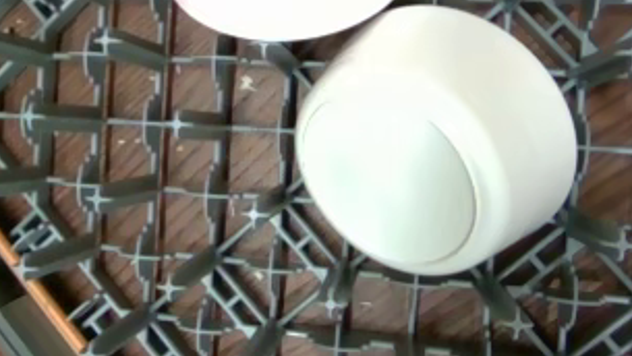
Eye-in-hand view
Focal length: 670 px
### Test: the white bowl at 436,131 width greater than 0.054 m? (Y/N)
Y.

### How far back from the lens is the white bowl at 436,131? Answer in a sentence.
The distance between the lens and the white bowl at 436,131 is 9.8 in.

